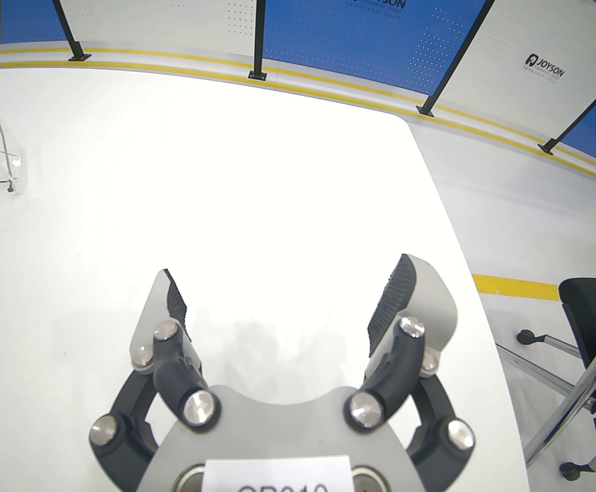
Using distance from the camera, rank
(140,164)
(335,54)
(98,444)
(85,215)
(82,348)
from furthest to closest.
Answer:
(335,54)
(140,164)
(85,215)
(82,348)
(98,444)

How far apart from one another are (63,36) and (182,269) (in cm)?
216.4

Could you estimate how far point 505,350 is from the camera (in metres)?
0.793

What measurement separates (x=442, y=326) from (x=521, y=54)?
2695mm

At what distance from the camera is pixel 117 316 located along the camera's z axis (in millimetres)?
176

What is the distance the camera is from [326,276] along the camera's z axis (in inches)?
8.57

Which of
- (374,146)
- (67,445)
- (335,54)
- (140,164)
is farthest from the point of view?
(335,54)

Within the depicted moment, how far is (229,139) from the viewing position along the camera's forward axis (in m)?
0.317

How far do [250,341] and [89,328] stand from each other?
0.126 meters

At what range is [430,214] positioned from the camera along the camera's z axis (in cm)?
28.3

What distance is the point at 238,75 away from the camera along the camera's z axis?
4.517ft

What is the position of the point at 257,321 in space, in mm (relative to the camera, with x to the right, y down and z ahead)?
(-29, 72, 187)

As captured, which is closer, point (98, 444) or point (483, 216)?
point (98, 444)

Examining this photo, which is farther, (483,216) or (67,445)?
(483,216)

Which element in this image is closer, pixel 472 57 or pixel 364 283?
pixel 364 283

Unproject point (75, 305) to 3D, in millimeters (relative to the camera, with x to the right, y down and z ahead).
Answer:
(-177, 58, 176)

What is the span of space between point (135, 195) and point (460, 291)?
36.2cm

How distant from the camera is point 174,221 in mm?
232

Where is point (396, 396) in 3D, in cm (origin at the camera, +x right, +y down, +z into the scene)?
(3.0, 4.6, 6.1)

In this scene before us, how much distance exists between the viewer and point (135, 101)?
342 millimetres

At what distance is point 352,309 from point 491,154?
84.05 inches

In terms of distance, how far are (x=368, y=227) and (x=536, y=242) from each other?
1545mm

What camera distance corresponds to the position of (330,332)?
0.189m
